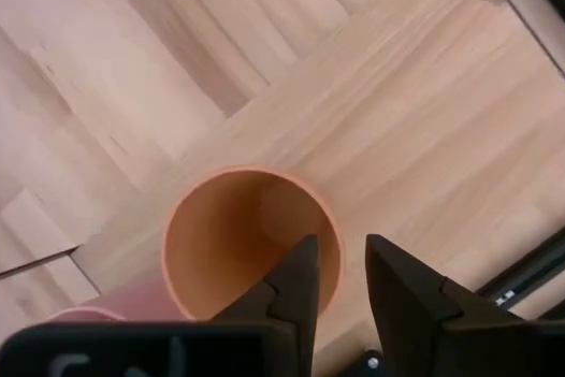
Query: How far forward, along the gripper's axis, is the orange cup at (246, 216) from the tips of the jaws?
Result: 5.5 in
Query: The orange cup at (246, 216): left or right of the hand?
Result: Left
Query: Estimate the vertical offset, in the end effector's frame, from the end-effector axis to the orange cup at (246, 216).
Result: Down 2.2 in
